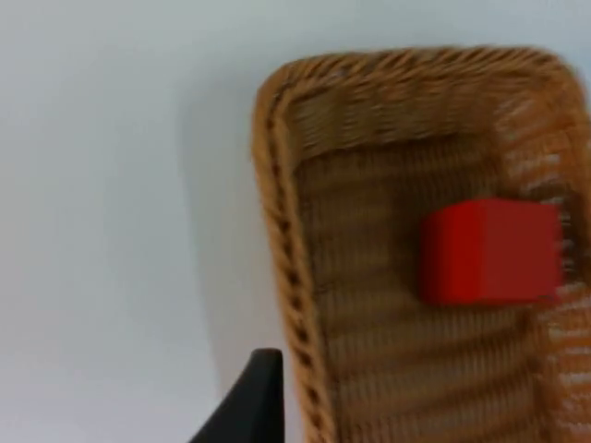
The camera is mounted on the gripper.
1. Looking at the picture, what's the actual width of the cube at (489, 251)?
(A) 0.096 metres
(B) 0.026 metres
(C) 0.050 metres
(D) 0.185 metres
C
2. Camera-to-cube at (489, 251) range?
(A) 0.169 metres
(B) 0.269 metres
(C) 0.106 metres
B
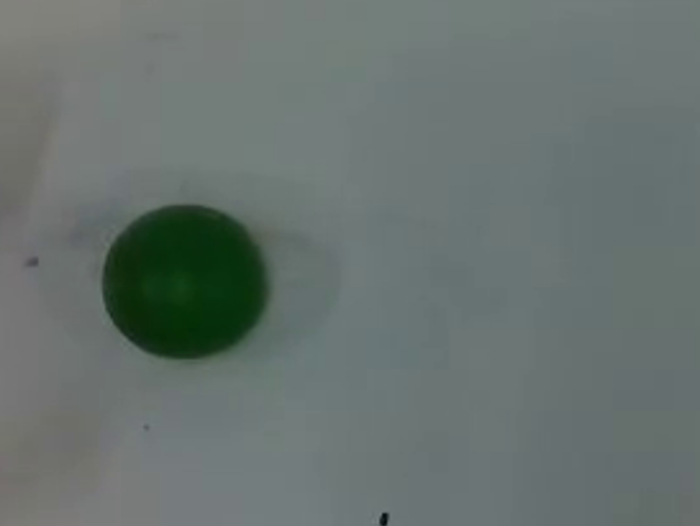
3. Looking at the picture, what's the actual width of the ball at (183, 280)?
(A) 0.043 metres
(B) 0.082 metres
A
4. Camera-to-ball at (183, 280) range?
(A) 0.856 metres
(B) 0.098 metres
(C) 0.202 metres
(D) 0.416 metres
D
